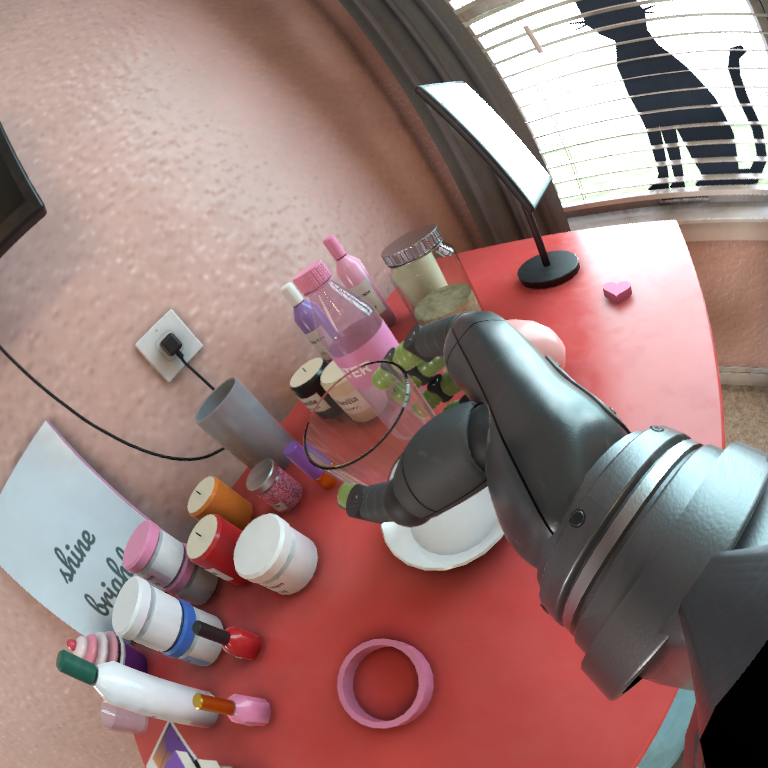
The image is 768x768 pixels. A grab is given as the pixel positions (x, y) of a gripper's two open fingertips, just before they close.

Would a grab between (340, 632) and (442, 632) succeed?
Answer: No

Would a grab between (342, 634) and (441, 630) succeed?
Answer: No

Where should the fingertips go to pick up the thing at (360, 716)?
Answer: [[382, 737], [389, 628]]

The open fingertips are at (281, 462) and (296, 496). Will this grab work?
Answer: No

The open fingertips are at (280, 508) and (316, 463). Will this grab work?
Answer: No

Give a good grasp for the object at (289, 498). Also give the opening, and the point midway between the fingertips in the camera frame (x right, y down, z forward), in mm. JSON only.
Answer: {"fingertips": [[260, 509], [293, 467]], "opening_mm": 66, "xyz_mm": [-128, 124, 372]}

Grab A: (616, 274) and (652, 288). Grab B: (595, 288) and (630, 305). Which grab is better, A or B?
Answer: B

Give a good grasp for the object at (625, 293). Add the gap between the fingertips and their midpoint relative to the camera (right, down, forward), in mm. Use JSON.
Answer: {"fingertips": [[596, 295], [639, 290]], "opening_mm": 57, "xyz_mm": [284, -111, 326]}

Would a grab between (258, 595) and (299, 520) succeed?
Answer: Yes

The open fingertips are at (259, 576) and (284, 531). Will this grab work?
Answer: No

